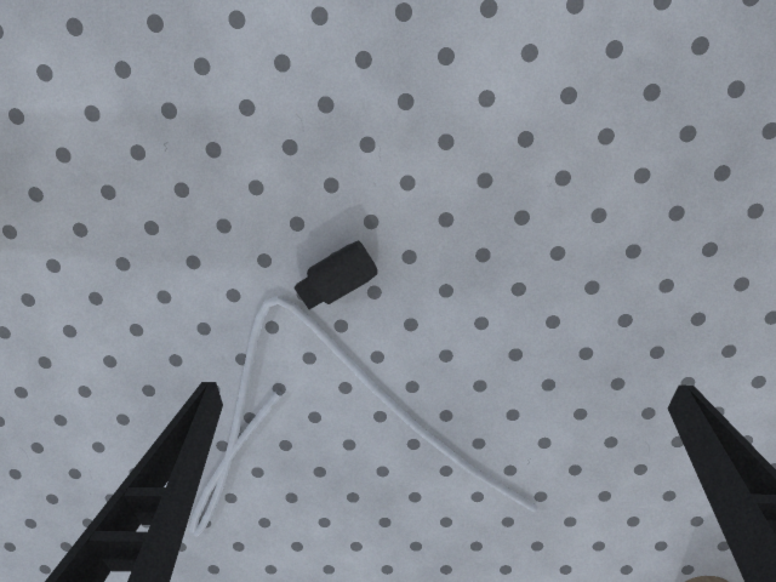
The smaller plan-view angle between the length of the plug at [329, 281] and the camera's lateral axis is 32 deg.
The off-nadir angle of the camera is 19 deg.
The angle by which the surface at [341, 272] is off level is 0 deg.
